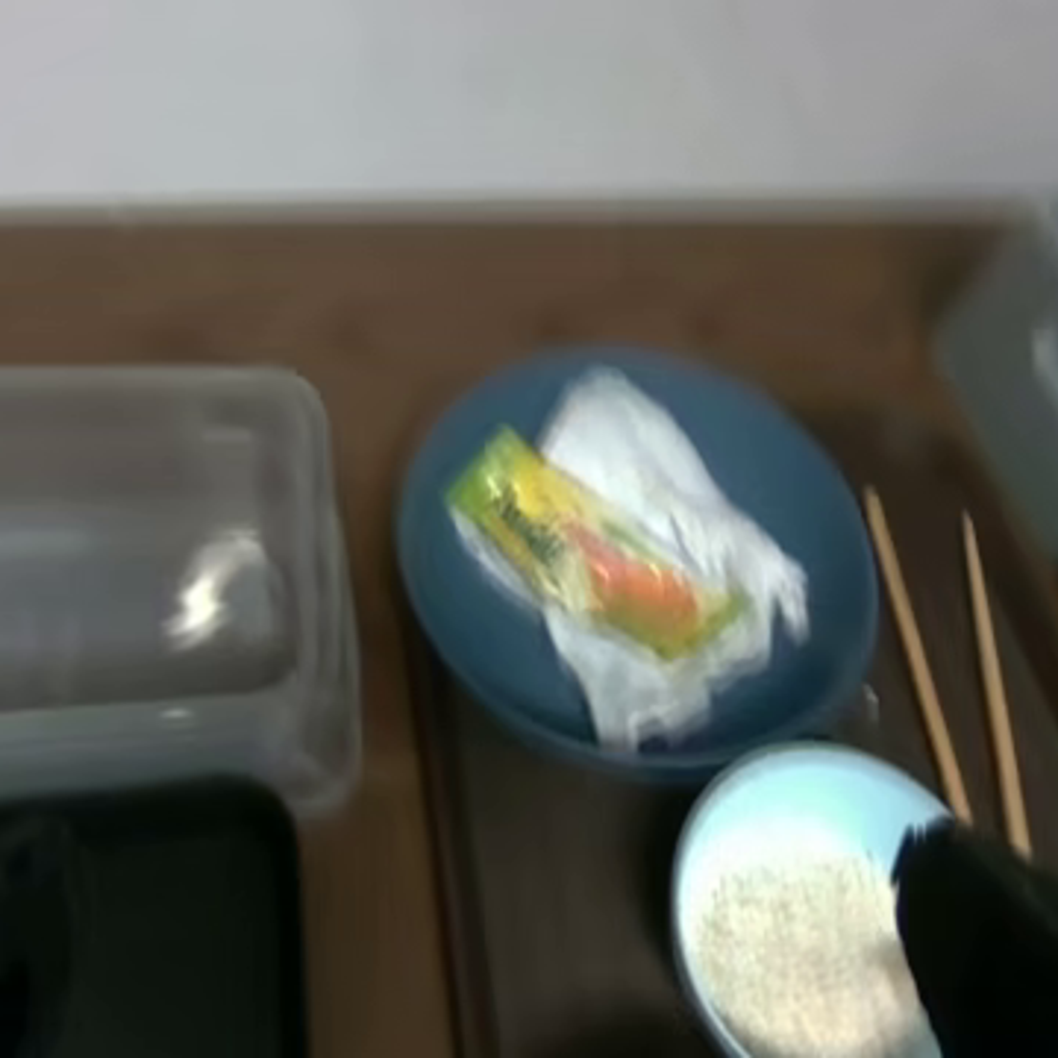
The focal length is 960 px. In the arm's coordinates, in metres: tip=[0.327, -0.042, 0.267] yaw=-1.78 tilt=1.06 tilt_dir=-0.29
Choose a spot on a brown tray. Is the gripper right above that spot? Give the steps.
Brown tray: at (553, 836)
Going straight down, the gripper lands: below the image
Offset right in the image ≈ 0.064 m
Offset up in the image ≈ 0.086 m
Image right, in the arm's axes = (cos(yaw), sin(yaw)) = (cos(-1.78), sin(-1.78)) = (-0.208, -0.978)
Image up, in the arm's axes = (-sin(yaw), cos(yaw)) = (0.978, -0.208)
Move = offset right · image right + offset up · image up = 0.064 · (-0.208, -0.978) + 0.086 · (0.978, -0.208) = (0.071, -0.080) m
Target = tip + move = (0.327, -0.042) + (0.071, -0.080) = (0.398, -0.122) m
Distance to move = √(0.071² + (-0.080)²) = 0.107 m
Lined up (within 0.02 m)? 0.107 ≥ 0.02, so no
